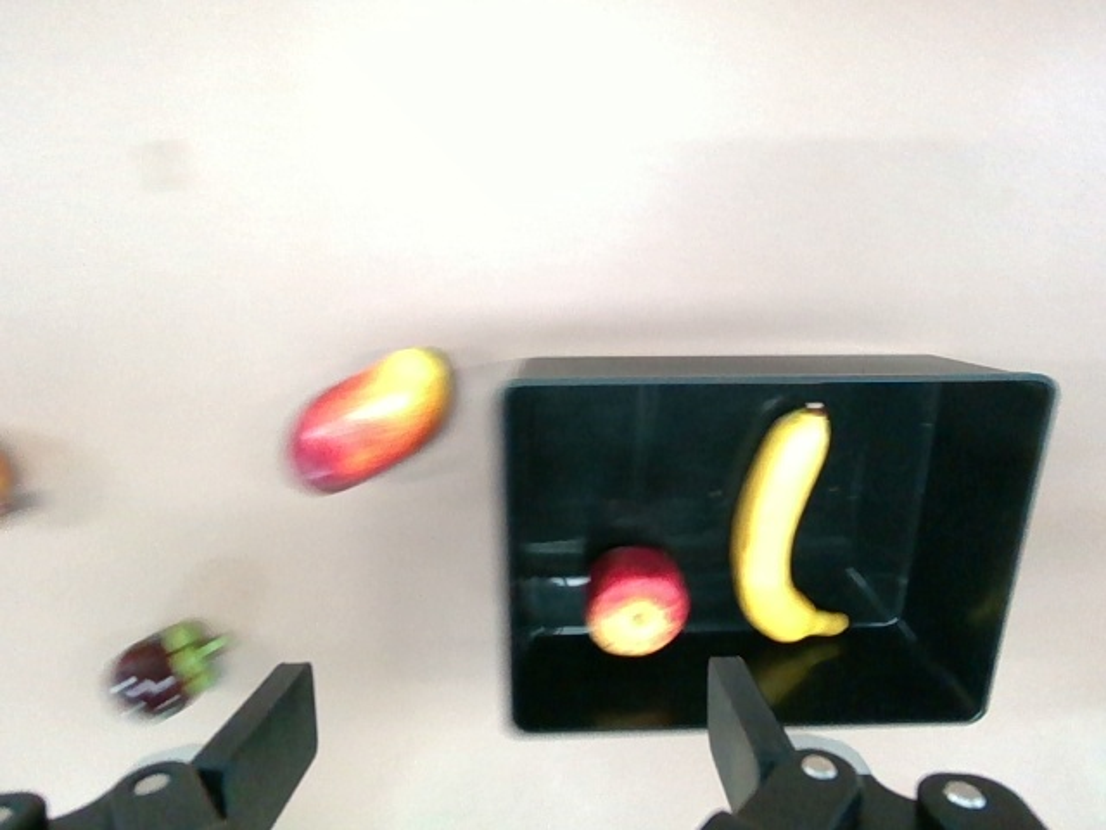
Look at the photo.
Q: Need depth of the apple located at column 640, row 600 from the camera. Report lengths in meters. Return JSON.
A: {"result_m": 0.46}
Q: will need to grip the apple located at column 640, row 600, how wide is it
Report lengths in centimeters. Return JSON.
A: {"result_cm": 7}
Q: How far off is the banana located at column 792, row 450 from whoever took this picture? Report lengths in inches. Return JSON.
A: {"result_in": 18}
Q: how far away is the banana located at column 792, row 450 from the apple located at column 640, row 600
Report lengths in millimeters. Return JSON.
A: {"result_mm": 146}
